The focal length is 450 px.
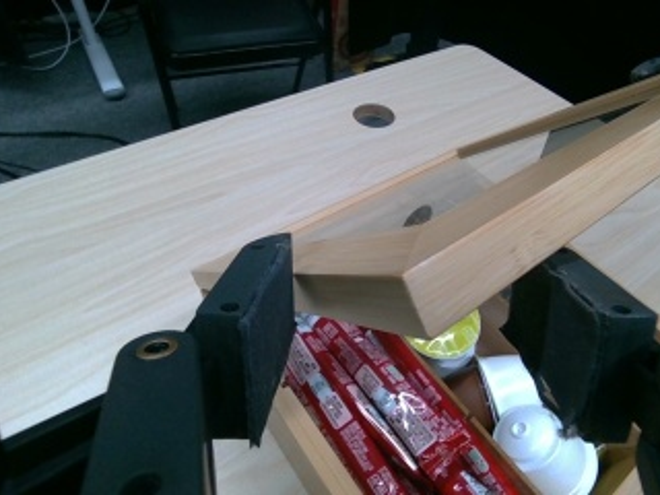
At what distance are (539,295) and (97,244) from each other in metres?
0.385

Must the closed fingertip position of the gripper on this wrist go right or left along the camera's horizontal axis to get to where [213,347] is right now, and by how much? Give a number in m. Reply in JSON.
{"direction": "left", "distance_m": 0.038}

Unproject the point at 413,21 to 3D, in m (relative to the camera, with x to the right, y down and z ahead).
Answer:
(0.307, -0.824, 1.607)

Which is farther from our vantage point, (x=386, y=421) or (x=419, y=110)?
(x=419, y=110)

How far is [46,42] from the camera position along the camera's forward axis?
181.4cm

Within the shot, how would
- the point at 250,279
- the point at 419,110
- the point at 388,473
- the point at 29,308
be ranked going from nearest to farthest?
the point at 250,279, the point at 388,473, the point at 29,308, the point at 419,110

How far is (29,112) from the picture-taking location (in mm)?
1532

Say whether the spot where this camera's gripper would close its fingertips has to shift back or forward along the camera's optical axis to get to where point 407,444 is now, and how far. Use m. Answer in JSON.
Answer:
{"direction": "forward", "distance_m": 0.101}

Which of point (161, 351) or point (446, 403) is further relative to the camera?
point (446, 403)

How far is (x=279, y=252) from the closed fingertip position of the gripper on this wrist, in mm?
35

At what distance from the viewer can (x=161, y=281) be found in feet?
1.201

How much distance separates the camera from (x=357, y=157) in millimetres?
476

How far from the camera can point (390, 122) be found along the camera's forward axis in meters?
0.523

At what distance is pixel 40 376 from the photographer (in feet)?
1.030

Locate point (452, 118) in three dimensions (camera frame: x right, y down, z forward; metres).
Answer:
(0.149, -0.156, 0.531)

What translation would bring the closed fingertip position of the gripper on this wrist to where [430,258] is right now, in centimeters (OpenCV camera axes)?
(-0.3, -0.6, -4.3)

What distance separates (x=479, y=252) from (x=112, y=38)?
2.176 meters

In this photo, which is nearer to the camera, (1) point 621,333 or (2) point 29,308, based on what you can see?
(1) point 621,333

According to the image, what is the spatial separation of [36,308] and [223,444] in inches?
7.09

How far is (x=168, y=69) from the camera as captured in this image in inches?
44.15

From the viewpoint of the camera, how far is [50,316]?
1.125 ft

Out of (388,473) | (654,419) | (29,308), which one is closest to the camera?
(654,419)

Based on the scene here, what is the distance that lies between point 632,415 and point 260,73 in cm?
186.1

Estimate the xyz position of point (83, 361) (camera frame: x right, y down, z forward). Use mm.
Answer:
(-168, 79, 321)

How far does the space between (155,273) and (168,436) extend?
0.340 metres

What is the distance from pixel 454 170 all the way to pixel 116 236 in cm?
28.7

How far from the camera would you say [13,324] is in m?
0.338
